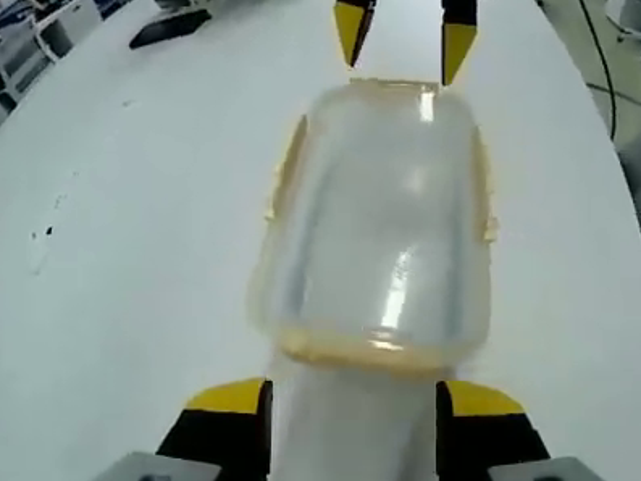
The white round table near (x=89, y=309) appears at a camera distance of 24.3 cm.
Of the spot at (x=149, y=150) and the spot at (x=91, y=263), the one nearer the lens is the spot at (x=91, y=263).
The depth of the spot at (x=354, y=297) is 21.8 cm.
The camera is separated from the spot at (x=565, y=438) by 14.6 cm.
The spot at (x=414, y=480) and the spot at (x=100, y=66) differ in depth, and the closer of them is the spot at (x=414, y=480).
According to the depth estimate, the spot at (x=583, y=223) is 21.7 cm from the camera.
